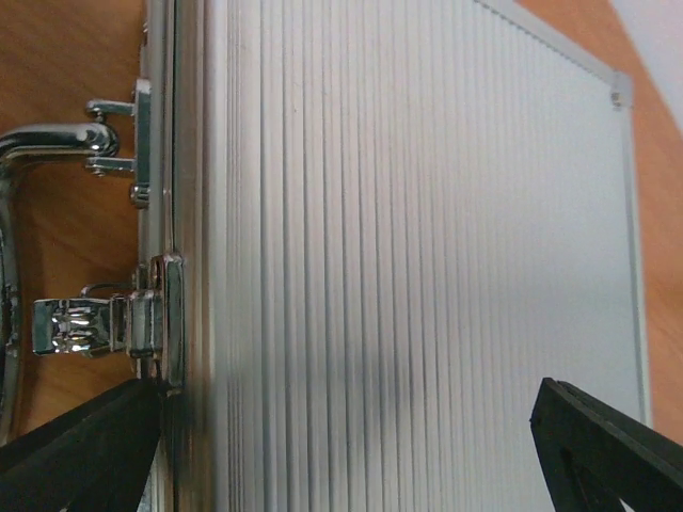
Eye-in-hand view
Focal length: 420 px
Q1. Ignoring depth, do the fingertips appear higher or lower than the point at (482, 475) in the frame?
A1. higher

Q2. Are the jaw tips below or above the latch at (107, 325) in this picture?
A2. below

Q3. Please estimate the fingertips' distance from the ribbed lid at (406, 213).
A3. roughly 7.9 centimeters

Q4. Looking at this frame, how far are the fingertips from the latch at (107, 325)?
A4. roughly 5.9 centimeters

